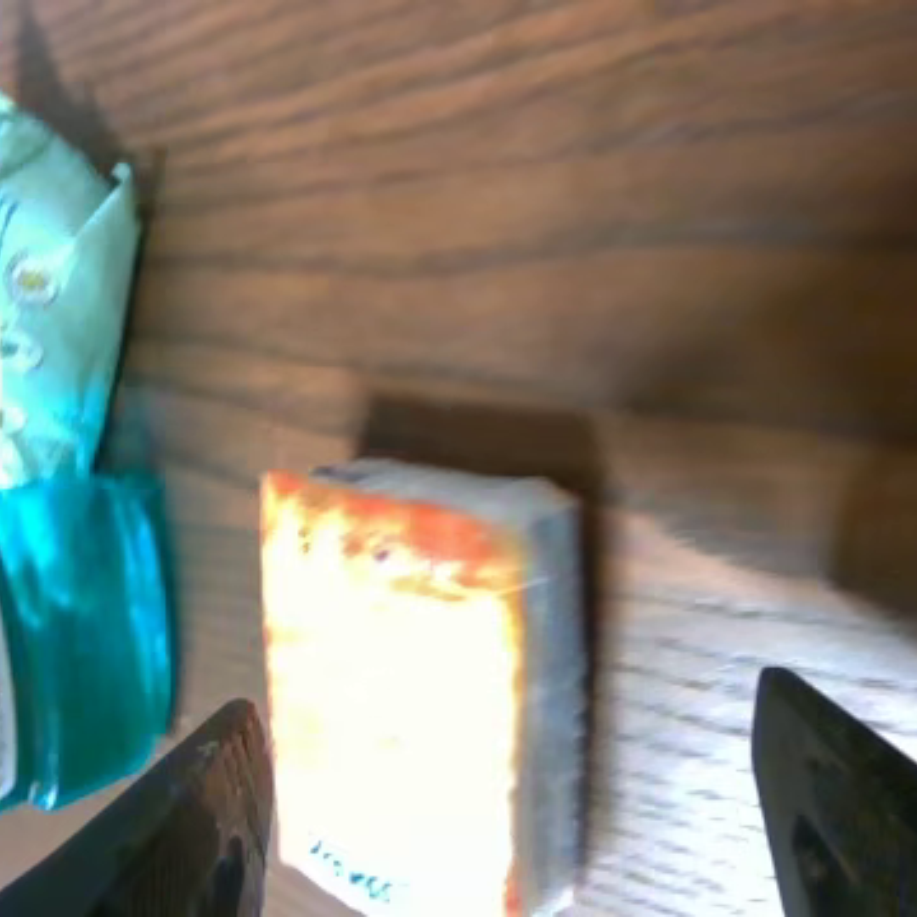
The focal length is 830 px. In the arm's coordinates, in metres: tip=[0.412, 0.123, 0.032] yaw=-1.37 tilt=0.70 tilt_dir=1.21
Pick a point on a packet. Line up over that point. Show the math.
Packet: pixel (8, 266)
Going straight down, the gripper lands at: (643, 662)
Error right in the image ≈ -0.140 m
Error up in the image ≈ 0.069 m
Image right, in the arm's axes = (cos(yaw), sin(yaw)) = (cos(-1.37), sin(-1.37)) = (0.199, -0.980)
Image up, in the arm's axes = (-sin(yaw), cos(yaw)) = (0.980, 0.199)
Move = error right * image right + error up * image up = -0.140 * (0.199, -0.980) + 0.069 * (0.980, 0.199) = (0.040, 0.151) m
Goal = tip + move = (0.412, 0.123) + (0.040, 0.151) = (0.452, 0.274) m
Length of the move = sqrt(0.040^2 + 0.151^2) = 0.156 m
Lined up before moving (within 0.02 m)? 0.156 >= 0.02, so no
